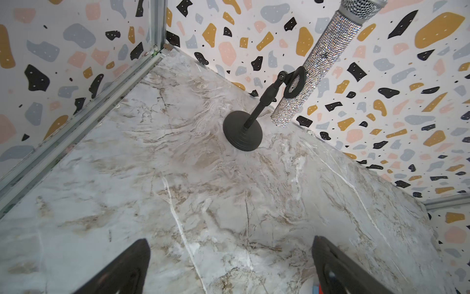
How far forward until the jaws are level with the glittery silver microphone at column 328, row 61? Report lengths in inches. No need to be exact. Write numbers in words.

Eight inches.

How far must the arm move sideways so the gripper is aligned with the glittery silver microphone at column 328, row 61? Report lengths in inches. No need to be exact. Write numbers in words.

Six inches to the right.

